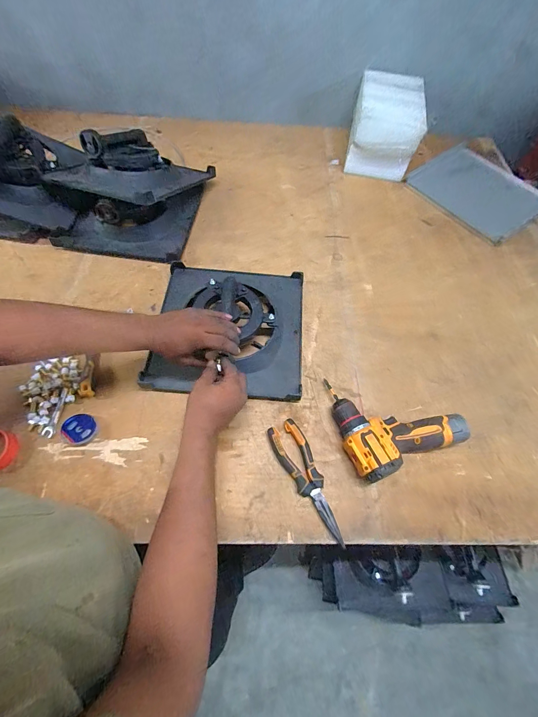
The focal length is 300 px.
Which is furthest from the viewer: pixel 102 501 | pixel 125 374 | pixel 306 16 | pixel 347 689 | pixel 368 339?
pixel 347 689

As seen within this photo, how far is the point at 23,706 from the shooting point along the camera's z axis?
15.1cm

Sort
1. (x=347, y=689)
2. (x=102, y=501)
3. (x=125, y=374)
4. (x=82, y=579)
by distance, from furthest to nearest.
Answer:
(x=347, y=689)
(x=125, y=374)
(x=102, y=501)
(x=82, y=579)

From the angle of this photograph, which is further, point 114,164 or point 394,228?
point 394,228

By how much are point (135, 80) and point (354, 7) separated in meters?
0.755

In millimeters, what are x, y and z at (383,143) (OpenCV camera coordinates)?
(309, -582, 801)

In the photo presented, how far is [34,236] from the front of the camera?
2.254 ft

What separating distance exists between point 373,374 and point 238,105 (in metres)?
1.082

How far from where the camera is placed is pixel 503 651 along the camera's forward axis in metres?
1.108

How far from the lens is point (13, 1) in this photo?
2.810 feet

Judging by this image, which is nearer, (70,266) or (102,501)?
(102,501)

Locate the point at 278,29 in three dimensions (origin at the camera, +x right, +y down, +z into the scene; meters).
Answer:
(0.029, -0.958, 0.861)

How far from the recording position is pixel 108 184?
63.4cm

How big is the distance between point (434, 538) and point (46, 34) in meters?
1.725

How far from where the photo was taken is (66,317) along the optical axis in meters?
0.380

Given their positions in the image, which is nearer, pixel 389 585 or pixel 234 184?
pixel 389 585

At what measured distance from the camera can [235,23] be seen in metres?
0.859

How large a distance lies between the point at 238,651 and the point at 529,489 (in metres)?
1.073

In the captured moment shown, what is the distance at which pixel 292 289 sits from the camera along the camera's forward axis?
2.187 feet

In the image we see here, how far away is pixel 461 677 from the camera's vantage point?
968 mm

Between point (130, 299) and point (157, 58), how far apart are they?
90.3cm

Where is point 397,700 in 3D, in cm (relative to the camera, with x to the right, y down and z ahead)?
(42.3, 112.5, 97.2)

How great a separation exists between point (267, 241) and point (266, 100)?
641 mm
